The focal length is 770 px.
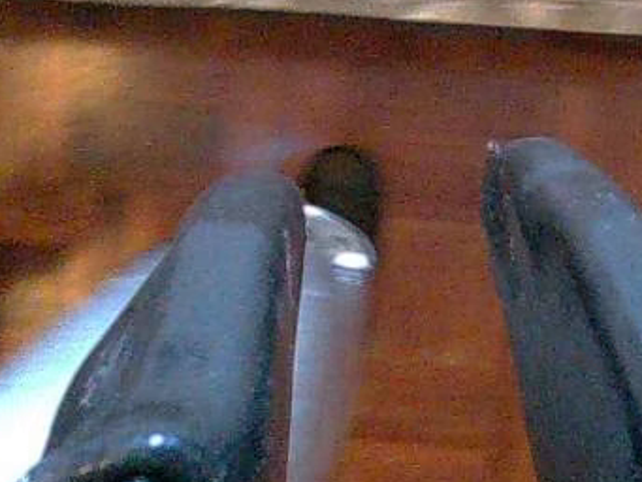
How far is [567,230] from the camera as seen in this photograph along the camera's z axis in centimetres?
7.0

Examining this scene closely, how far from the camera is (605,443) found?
60mm

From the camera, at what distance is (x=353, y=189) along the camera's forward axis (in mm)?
631

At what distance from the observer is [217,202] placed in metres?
0.081

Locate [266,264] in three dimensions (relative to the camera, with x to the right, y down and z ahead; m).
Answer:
(-0.005, 0.002, 0.071)

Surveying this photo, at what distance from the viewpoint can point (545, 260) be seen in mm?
75

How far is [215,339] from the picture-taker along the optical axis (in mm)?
64

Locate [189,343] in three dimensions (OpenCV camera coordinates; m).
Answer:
(-0.011, 0.009, 0.063)

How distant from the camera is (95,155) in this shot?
0.673m

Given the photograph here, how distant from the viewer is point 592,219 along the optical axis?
0.071 m

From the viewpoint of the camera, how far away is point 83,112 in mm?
665

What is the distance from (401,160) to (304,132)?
88 mm

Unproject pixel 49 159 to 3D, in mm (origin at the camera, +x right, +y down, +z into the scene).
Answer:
(-236, -71, 673)

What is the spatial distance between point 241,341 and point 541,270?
0.106 ft
